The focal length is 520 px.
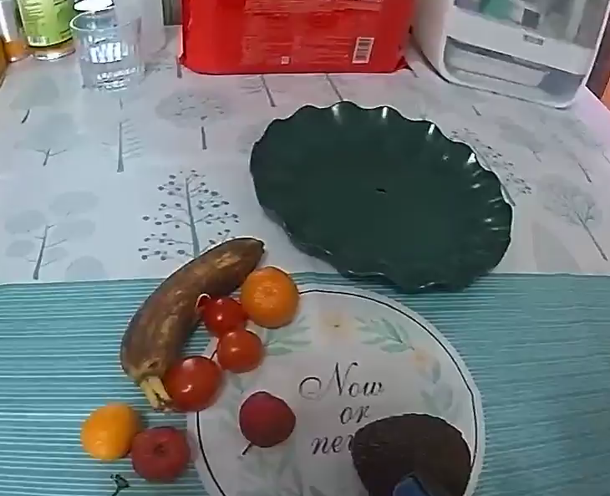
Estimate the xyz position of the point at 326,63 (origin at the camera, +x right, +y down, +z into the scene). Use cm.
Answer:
(3.6, -23.2, 62.2)

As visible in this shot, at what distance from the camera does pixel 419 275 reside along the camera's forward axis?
0.40m

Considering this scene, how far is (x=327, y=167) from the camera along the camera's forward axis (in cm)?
48.2

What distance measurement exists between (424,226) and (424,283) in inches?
3.34

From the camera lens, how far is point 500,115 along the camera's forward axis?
636 mm

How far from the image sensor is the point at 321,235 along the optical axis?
16.15 inches

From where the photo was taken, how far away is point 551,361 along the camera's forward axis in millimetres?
379

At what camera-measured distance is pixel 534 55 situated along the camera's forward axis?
2.014 ft

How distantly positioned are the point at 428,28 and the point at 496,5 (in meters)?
0.11

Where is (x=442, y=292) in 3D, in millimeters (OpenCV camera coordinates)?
(112, 32, 407)

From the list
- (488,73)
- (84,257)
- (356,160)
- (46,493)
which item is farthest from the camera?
(488,73)

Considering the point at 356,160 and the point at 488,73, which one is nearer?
the point at 356,160

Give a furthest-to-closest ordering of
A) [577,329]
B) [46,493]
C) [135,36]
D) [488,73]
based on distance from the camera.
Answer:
[488,73]
[135,36]
[577,329]
[46,493]

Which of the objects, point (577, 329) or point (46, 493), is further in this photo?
point (577, 329)

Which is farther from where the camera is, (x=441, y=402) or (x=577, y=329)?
(x=577, y=329)

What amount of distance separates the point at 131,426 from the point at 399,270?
0.23m

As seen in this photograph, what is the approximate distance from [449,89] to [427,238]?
319mm

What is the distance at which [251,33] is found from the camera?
56.0cm

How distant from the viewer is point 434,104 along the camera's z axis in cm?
62.2

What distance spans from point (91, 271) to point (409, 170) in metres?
0.31

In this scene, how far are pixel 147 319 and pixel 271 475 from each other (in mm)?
123

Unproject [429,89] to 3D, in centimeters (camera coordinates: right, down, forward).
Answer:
(17.2, -20.9, 64.8)

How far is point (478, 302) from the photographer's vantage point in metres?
0.41
